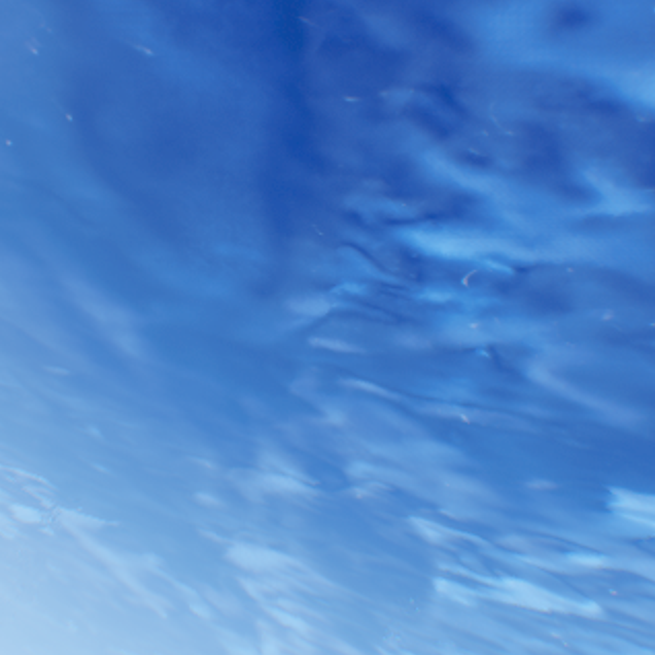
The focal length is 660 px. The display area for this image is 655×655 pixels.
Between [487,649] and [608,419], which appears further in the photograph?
[487,649]

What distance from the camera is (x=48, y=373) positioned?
1607cm

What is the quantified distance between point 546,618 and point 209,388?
9.70 m

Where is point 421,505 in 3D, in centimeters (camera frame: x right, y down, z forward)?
(186, 367, 1513)

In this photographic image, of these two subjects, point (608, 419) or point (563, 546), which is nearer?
point (608, 419)

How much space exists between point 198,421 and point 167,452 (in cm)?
234

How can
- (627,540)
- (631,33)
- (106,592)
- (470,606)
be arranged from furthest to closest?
(106,592)
(470,606)
(627,540)
(631,33)

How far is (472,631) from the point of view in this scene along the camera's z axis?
1928cm

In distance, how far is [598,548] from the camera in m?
14.2

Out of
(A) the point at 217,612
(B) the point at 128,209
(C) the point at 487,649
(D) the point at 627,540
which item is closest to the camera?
(B) the point at 128,209

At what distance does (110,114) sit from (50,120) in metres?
1.21

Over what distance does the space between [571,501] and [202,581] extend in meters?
15.1

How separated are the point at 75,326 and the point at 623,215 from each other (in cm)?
1076

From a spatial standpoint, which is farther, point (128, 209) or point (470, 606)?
point (470, 606)

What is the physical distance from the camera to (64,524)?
81.1ft

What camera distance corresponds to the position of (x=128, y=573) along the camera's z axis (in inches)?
1044

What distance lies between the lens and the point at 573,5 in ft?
21.7

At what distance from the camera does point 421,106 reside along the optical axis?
7.86 m

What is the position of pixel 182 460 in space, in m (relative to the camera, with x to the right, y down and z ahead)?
(-3.86, 3.36, 17.29)

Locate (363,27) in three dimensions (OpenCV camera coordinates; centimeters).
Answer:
(40, -344, 727)

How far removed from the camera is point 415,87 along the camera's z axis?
7692 millimetres

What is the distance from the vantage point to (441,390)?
39.1ft

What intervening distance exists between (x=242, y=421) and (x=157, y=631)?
21447mm
